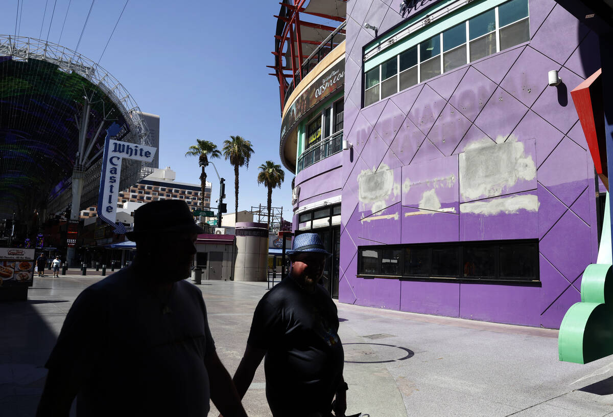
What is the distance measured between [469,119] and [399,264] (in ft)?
17.6

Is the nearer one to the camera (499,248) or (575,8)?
(575,8)

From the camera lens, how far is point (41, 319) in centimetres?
1002

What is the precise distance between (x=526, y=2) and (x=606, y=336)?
10.1 m

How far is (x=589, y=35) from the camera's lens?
33.9 feet

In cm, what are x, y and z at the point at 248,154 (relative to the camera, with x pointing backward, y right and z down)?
(-4941, -700, -642)

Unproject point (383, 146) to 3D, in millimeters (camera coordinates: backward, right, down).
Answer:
(-15781, 2960, -2383)

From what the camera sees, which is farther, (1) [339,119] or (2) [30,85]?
(2) [30,85]

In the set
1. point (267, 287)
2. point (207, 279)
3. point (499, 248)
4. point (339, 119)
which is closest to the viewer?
point (499, 248)

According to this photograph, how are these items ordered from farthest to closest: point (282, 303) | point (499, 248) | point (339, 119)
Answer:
point (339, 119), point (499, 248), point (282, 303)

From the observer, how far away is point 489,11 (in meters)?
12.7

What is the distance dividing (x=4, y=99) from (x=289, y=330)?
187 ft

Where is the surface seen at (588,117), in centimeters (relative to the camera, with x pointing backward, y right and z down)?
(-650, 445, -143)

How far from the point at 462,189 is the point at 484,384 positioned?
8.21 m

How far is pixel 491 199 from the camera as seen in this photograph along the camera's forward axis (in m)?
12.0

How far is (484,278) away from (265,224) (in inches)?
1053

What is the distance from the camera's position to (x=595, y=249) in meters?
9.77

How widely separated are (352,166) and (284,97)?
56.0ft

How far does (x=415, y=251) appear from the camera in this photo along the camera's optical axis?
558 inches

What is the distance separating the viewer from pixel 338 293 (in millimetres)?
18000

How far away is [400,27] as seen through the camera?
1566 cm

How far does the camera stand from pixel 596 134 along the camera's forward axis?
6578 mm

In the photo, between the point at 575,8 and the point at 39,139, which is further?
the point at 39,139
